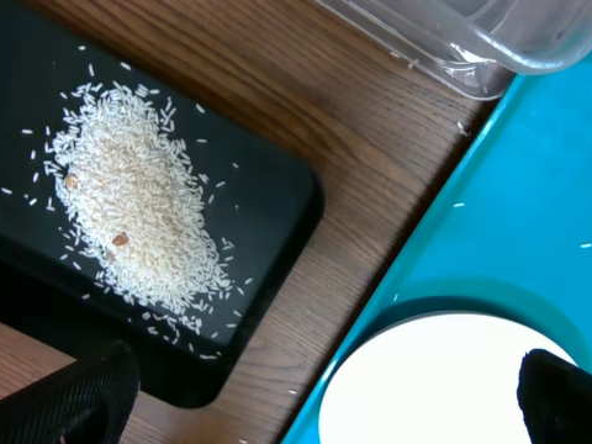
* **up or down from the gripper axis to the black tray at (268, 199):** down
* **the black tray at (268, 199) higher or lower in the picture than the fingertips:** higher
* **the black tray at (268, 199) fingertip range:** 0.177 m
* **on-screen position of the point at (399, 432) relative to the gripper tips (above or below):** below
